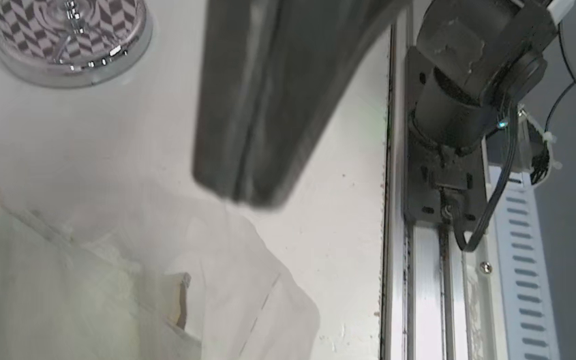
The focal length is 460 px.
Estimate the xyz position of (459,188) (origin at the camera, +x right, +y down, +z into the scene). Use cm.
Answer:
(13.8, 0.6, 38.6)

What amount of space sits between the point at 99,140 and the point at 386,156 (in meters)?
0.251

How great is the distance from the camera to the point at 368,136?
0.421m

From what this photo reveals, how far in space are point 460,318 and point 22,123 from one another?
385 millimetres

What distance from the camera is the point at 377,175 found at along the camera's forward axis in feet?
1.318

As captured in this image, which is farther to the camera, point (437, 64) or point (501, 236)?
point (501, 236)

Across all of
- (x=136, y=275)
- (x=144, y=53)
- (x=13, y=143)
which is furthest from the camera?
(x=144, y=53)

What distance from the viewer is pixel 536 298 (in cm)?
36.8

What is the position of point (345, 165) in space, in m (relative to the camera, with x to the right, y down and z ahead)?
(0.049, -0.012, 0.402)

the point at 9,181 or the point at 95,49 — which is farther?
the point at 95,49

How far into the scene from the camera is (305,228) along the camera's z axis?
369 mm

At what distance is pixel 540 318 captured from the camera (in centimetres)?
36.0

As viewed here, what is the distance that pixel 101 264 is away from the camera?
31.3 centimetres

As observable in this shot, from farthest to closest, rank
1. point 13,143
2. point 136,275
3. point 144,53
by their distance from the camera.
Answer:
point 144,53 > point 13,143 > point 136,275

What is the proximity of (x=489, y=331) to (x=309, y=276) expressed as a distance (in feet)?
0.444

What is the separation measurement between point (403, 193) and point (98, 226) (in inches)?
9.70

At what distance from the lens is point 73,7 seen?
426 millimetres

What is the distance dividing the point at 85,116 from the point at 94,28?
87 mm

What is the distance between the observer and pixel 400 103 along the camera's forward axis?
0.438 m

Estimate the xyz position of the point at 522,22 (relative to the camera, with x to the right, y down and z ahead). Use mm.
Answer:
(143, -92, 294)

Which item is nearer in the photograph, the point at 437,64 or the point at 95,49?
the point at 437,64

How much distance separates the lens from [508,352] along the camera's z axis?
0.344 metres

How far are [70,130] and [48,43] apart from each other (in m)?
0.090
